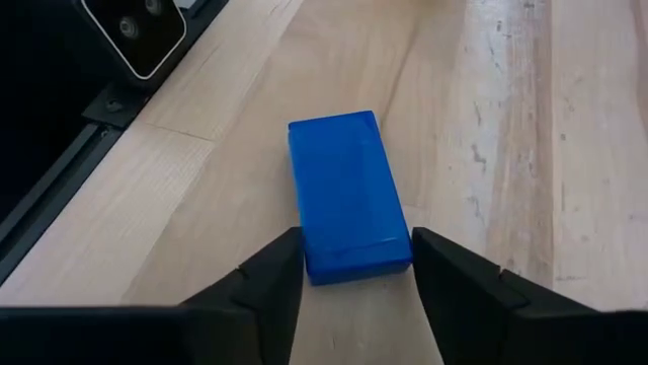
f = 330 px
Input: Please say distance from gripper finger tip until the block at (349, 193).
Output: About 1.6 cm.
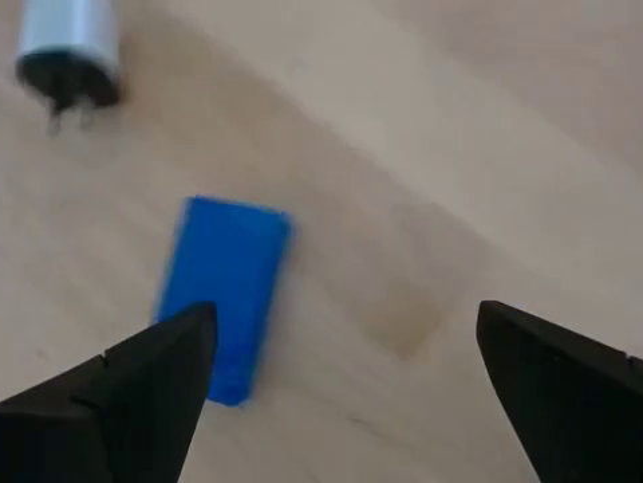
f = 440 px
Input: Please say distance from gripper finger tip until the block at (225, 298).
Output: About 4.7 cm.
